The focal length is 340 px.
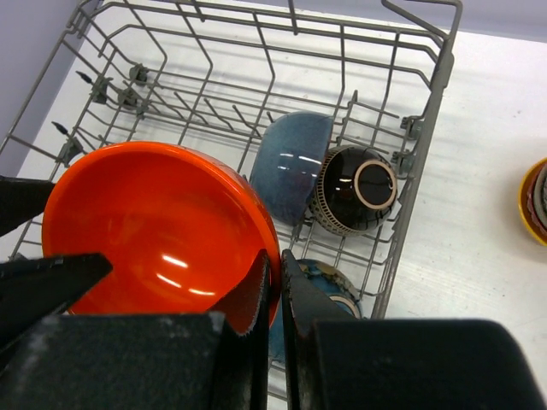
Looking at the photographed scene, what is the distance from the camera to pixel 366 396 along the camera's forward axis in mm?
29

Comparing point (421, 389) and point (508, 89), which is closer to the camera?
point (421, 389)

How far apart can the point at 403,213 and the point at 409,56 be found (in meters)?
0.39

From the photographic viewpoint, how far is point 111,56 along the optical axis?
1.732 feet

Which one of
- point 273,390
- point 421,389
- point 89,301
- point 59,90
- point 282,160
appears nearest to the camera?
point 421,389

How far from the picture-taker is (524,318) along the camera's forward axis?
0.40 metres

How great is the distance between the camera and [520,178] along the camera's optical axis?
0.44 metres

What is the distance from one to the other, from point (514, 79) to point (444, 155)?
148mm

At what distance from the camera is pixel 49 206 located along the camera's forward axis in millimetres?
148

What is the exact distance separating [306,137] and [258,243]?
0.623ft

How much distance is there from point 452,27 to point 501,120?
0.25 meters

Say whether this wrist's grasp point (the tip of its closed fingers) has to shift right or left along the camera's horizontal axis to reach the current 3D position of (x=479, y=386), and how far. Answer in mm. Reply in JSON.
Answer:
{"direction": "right", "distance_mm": 19}

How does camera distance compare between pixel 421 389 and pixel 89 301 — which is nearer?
pixel 421 389

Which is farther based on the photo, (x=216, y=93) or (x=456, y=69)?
(x=216, y=93)

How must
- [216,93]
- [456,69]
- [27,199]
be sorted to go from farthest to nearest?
[216,93] > [456,69] > [27,199]

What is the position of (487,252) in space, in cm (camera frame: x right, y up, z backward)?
(26.6, -5.4, -42.8)

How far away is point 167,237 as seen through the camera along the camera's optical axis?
191 mm

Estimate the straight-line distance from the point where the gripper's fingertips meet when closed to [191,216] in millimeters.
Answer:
64

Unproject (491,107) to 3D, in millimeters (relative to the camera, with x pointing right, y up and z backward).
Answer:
(295, 144, -465)

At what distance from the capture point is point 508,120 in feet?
1.50

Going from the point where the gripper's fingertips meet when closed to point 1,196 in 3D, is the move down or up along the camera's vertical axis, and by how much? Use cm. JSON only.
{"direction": "up", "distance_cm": 2.5}

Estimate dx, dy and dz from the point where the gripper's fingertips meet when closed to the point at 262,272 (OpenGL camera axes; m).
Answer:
(-0.005, -0.004, 0.032)

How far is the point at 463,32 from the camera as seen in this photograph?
50.0 cm

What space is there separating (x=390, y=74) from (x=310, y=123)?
6.84 inches

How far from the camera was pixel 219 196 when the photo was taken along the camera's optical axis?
0.595ft

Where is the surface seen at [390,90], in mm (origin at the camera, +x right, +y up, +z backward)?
(164, 180, -499)

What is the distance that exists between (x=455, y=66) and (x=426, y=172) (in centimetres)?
17.0
